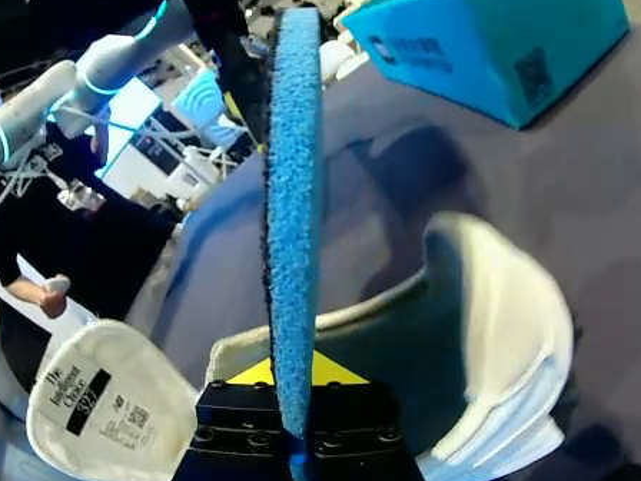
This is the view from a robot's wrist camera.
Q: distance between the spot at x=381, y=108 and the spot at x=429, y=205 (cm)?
approximately 25.3 centimetres
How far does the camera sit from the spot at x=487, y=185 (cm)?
approximately 21.7 centimetres
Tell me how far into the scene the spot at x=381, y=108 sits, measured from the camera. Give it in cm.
approximately 43.2 centimetres
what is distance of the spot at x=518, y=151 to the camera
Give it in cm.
approximately 21.0 centimetres
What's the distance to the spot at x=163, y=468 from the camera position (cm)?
approximately 10.7 centimetres
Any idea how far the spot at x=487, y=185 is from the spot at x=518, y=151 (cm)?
approximately 4.7 centimetres
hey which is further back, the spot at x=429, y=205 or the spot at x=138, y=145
the spot at x=138, y=145
